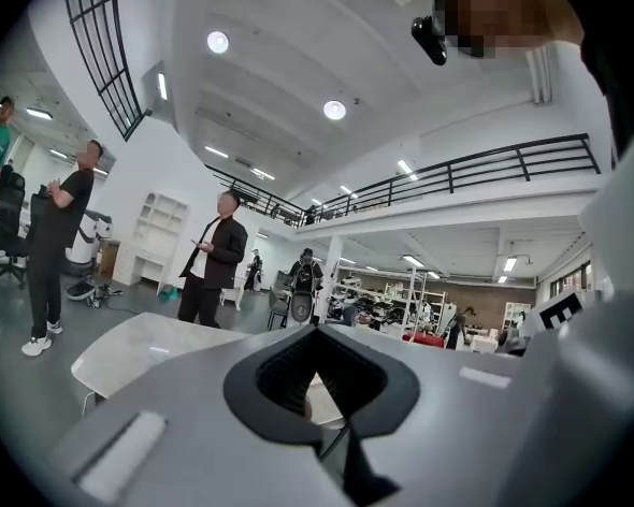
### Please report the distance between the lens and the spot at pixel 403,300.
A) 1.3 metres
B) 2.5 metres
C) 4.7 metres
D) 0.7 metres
B

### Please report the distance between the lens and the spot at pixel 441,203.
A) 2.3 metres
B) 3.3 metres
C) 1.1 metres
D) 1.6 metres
A

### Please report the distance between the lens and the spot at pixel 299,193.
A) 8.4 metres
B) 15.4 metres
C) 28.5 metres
A

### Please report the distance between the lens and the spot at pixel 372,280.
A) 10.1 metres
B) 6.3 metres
B

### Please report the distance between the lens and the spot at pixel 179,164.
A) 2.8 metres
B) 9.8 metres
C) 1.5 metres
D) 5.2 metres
A

